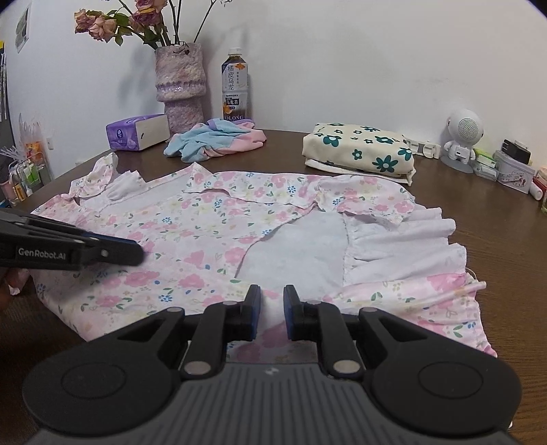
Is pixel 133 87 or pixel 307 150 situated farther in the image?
pixel 133 87

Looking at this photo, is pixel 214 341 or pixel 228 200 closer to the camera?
pixel 214 341

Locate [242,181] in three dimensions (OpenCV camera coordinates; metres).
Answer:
(-0.038, -0.062, 0.308)

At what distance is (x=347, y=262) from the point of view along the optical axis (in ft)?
0.634

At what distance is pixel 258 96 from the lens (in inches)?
22.89

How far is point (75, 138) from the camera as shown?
37.25 inches

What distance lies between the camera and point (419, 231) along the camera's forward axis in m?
0.207

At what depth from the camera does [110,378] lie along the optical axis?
0.044 metres

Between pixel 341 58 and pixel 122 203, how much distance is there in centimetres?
52.5

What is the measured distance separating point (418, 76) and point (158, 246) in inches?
23.17

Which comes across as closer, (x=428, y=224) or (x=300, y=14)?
(x=428, y=224)

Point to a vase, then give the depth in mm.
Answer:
(179,86), 514 mm

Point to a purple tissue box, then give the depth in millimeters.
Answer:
(137, 132), 456 millimeters

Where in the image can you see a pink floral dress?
(239, 223)

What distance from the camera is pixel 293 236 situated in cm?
22.9

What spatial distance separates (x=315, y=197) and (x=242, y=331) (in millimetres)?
205

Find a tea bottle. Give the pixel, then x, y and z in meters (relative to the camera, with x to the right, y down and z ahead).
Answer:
(235, 89), at (-0.088, -0.328, 0.520)

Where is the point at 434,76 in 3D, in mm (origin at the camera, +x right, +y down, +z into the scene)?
(354, -342, 401)

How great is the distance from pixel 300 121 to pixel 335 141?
28.4 cm

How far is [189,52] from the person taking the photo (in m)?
0.478

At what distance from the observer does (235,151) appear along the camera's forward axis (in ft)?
1.418

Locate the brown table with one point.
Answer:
[495,240]
